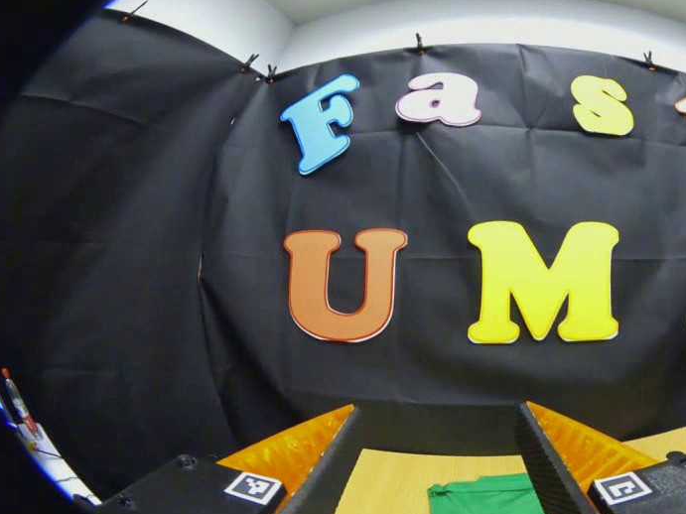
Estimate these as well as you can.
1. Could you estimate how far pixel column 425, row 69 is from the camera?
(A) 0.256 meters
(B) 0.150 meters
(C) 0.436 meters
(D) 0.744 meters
D
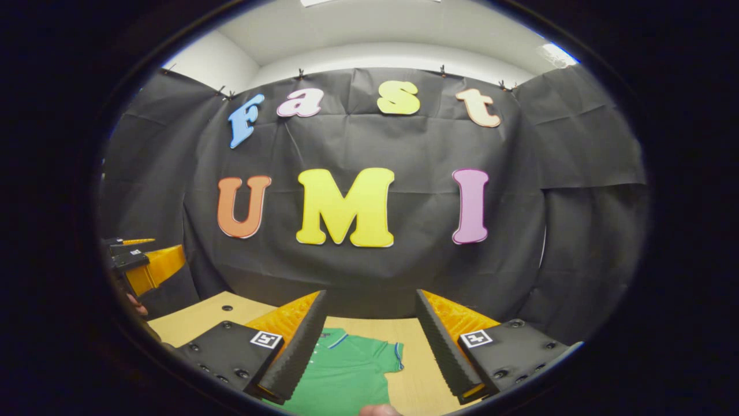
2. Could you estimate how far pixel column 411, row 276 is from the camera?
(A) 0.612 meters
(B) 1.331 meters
A
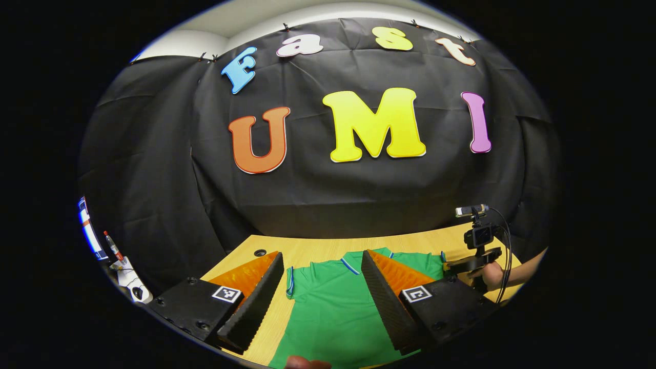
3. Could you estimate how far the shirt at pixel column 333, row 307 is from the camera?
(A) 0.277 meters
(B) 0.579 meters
A
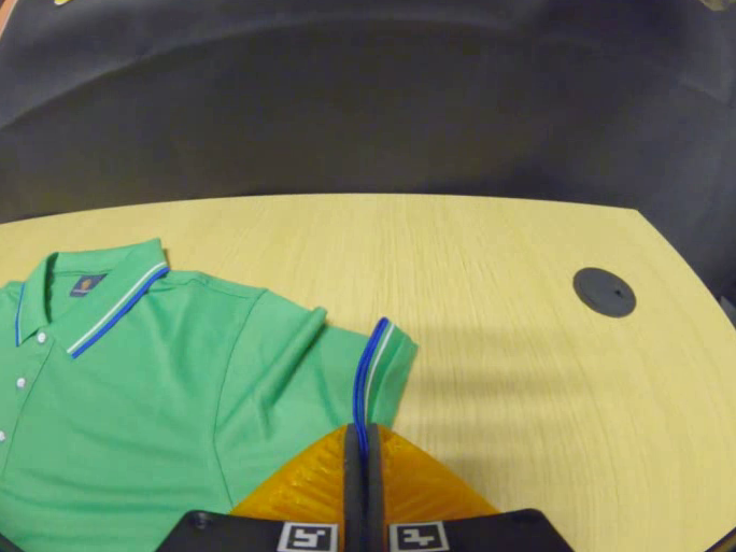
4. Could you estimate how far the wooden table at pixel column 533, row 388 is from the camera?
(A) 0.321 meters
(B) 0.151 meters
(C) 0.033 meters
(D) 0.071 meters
B
